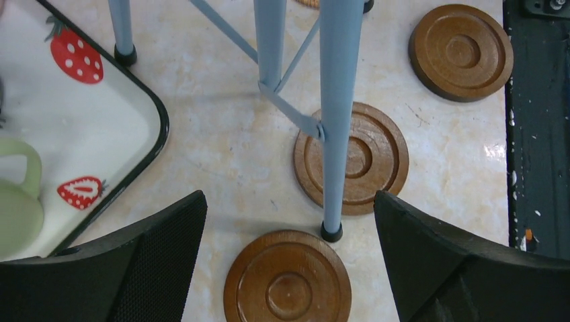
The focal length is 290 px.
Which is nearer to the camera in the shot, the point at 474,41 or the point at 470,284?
the point at 470,284

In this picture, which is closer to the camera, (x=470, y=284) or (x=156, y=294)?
(x=470, y=284)

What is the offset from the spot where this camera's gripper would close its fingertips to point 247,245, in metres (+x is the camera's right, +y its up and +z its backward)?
(-0.037, -0.055, -0.105)

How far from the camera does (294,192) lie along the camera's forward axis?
27.4cm

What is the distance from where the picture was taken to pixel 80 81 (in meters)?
0.28

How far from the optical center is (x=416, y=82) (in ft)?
1.00

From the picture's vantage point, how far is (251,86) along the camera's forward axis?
29.2 cm

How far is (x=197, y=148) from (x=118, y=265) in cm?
21.2

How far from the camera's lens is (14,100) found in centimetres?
27.2

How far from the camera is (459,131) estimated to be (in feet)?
0.97

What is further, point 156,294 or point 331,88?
point 331,88

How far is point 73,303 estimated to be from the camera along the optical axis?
58 mm

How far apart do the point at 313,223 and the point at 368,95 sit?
0.14m

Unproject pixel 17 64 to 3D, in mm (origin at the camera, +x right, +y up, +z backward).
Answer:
(-264, 94, -279)

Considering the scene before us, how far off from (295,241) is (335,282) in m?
0.05

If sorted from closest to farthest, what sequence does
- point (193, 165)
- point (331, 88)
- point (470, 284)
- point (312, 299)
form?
1. point (470, 284)
2. point (331, 88)
3. point (312, 299)
4. point (193, 165)

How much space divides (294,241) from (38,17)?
33.8cm

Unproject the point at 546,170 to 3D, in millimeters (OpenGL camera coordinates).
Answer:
(260, -10, -291)

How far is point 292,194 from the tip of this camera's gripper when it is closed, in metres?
0.12

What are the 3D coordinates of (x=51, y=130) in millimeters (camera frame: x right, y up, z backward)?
(-223, 29, -269)

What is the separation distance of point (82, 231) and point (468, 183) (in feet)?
1.18

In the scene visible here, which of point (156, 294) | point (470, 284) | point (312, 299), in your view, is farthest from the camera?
point (312, 299)

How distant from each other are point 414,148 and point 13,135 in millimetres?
382

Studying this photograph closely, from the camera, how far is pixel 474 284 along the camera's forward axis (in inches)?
2.70

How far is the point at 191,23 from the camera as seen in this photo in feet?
0.99

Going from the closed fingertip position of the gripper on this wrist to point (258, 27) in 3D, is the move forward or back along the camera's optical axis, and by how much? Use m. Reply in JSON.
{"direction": "forward", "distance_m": 0.043}

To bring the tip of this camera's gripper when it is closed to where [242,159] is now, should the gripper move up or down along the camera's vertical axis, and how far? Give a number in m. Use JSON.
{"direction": "up", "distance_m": 0.021}
